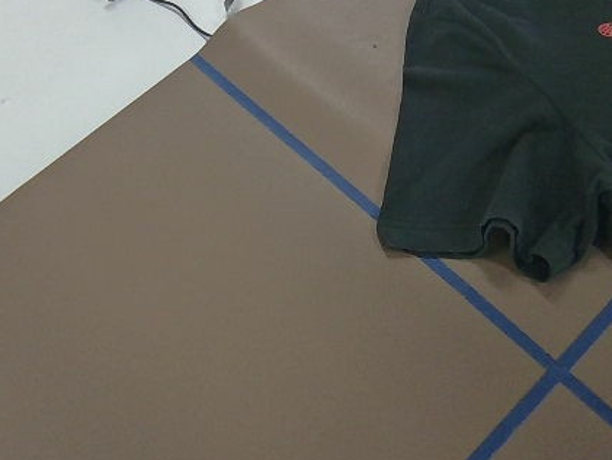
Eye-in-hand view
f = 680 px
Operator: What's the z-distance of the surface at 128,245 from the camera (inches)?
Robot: Around 21.1 in.
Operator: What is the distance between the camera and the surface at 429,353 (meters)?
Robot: Around 0.483 m.
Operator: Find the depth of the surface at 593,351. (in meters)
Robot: Around 0.476 m.
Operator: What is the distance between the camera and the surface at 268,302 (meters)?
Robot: Around 0.508 m.
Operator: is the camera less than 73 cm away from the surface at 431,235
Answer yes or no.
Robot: Yes.
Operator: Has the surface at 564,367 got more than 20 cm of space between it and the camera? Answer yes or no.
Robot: Yes.
